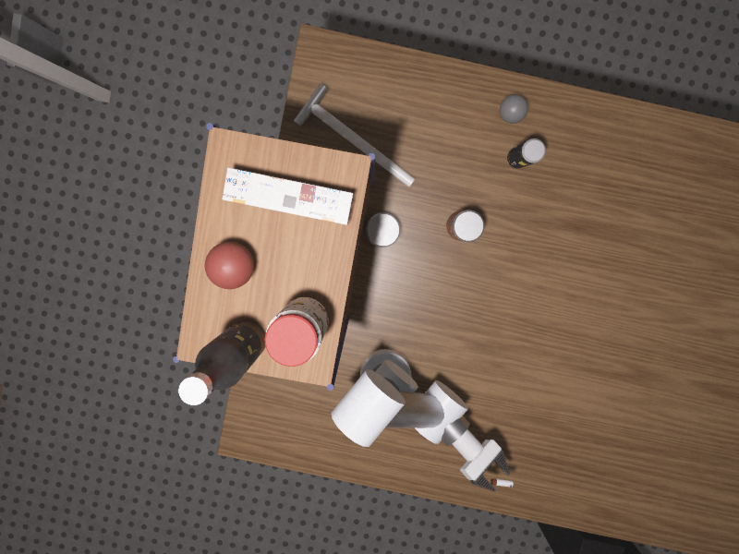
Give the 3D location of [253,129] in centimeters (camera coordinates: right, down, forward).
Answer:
(-48.7, -61.9, 215.7)

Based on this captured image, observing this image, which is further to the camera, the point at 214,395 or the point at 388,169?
the point at 214,395

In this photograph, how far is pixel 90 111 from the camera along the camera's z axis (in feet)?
7.060

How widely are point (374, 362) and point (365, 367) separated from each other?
0.026 m

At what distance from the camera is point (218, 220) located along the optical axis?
2.445 feet

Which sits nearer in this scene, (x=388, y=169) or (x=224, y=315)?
(x=224, y=315)

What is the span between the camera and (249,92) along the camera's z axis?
2140 mm

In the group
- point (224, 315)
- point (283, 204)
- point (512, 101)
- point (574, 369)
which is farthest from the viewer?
point (574, 369)

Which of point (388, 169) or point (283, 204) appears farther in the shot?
point (388, 169)

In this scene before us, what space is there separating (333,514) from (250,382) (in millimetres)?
1306

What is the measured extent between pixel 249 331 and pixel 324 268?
140mm

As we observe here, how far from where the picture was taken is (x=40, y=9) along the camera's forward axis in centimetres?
210.7

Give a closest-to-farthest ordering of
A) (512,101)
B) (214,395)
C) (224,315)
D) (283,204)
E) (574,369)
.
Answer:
(283,204), (224,315), (512,101), (574,369), (214,395)

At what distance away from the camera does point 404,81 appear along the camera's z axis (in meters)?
1.249

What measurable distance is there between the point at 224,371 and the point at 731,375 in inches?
52.42

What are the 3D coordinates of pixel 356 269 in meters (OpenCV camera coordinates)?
(-0.034, -0.020, 1.294)

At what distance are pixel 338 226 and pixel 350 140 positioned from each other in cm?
56.2

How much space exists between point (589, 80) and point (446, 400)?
1.635 m

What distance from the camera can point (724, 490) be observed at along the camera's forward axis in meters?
1.361

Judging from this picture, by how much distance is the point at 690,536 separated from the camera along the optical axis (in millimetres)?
1377

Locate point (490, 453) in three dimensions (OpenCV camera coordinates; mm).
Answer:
(282, 410, 1191)

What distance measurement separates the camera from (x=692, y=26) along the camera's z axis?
2.102 meters

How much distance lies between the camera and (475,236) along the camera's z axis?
1180 mm
